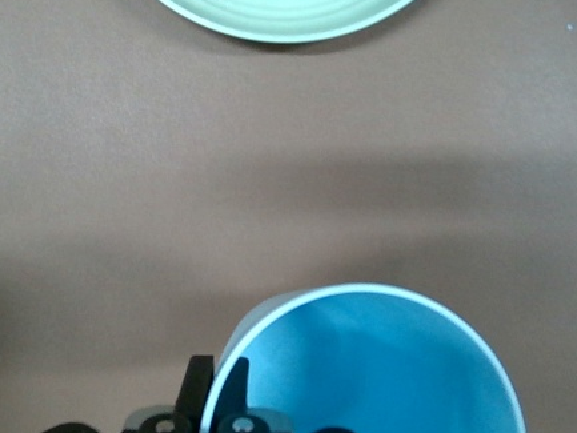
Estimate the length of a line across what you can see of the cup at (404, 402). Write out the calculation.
True size ≈ 8.5 cm
Edges: (206, 404), (517, 402)
Size in pixels = sqrt((517 - 206)^2 + (404 - 402)^2) = 311 px
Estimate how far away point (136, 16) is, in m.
0.27
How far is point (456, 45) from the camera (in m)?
0.27
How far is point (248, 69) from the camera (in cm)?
27.0
